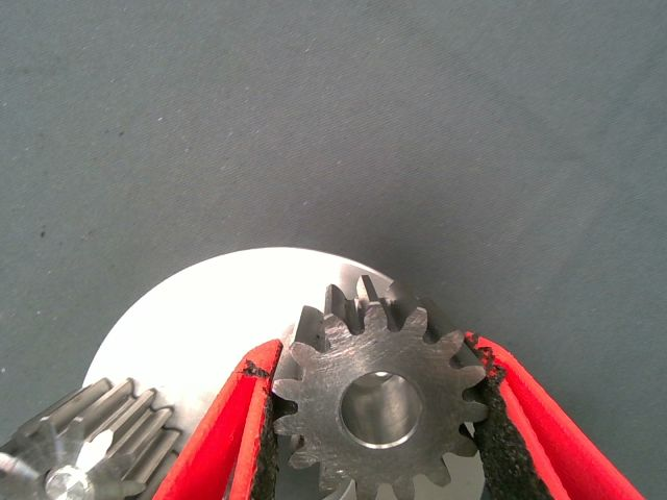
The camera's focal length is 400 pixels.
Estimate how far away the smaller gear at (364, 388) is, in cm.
7.7
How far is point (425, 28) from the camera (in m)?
0.125
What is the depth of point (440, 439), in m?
0.076
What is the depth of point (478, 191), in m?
0.131
